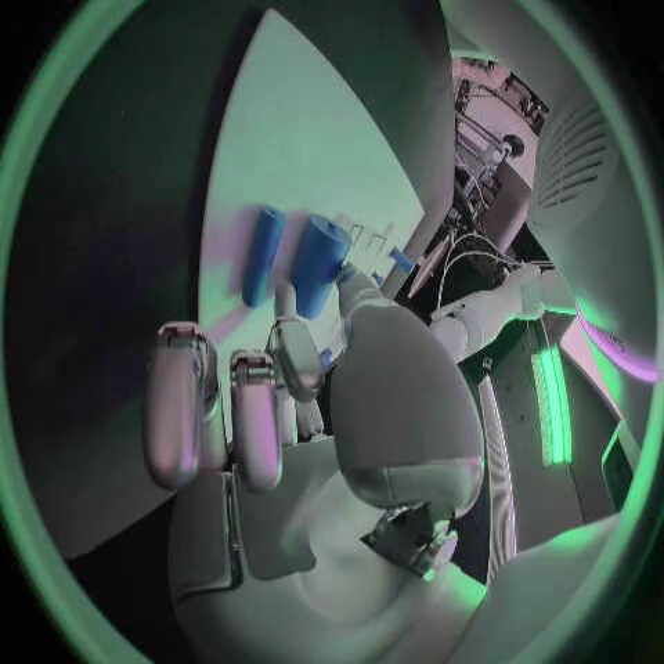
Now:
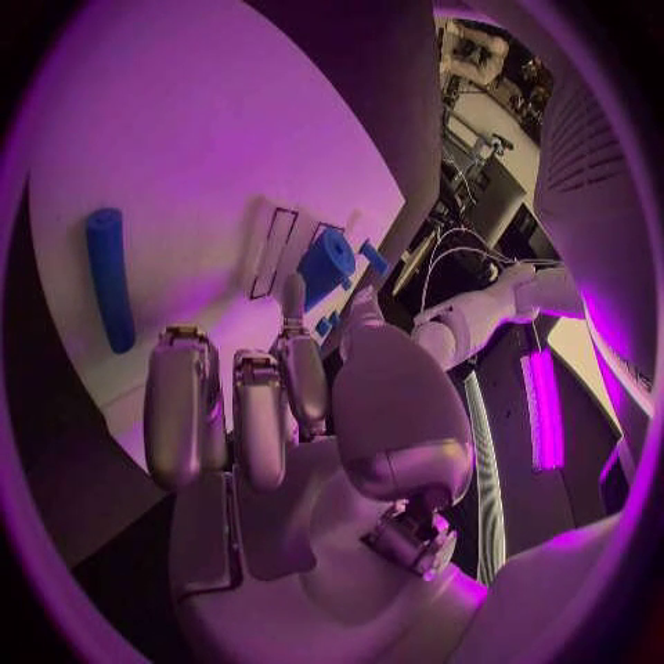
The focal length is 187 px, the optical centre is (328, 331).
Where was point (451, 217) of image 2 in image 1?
[464, 223]
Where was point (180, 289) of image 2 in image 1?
[285, 271]
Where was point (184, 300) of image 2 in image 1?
[284, 280]
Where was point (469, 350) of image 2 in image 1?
[481, 343]
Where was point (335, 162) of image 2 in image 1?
[382, 190]
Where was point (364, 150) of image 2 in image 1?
[399, 179]
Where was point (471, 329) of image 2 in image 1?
[482, 325]
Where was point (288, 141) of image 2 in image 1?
[359, 179]
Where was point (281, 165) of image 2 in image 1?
[354, 194]
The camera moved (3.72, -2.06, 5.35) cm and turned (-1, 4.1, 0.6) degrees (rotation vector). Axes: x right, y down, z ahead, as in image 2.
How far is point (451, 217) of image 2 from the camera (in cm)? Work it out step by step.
Same point in image 1: (464, 223)
Lens distortion: too large to triangulate
Estimated depth: about 60.2 cm
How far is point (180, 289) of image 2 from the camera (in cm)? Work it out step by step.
Same point in image 1: (285, 271)
Lens distortion: too large to triangulate
Estimated depth: about 8.2 cm
